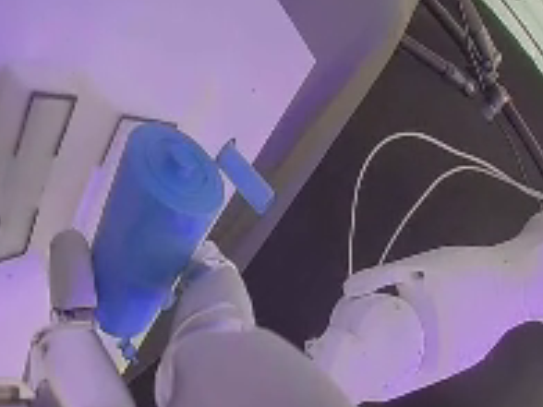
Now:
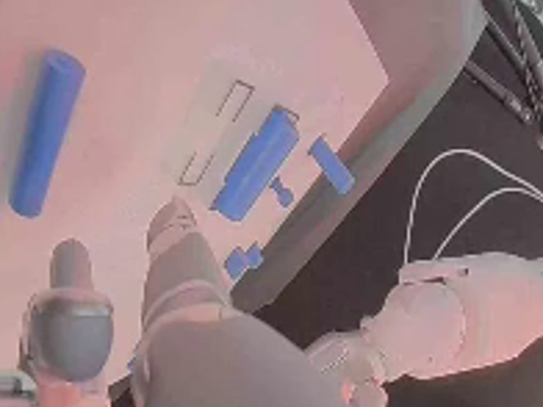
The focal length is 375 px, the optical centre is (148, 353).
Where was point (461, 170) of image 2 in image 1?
[406, 154]
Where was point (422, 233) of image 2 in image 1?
[367, 231]
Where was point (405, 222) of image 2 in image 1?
[347, 223]
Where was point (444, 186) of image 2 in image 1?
[389, 175]
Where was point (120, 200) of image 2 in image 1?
out of view
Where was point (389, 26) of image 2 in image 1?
out of view
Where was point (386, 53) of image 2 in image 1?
[308, 31]
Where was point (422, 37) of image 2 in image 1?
[351, 9]
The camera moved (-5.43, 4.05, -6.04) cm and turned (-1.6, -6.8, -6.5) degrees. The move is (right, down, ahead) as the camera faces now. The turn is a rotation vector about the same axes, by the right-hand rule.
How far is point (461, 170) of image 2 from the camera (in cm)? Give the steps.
In image 1: (406, 154)
Lens distortion: too large to triangulate
Depth by eye ≈ 55.2 cm
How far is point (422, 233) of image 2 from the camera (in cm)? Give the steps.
In image 1: (367, 231)
Lens distortion: too large to triangulate
Depth by eye ≈ 62.9 cm
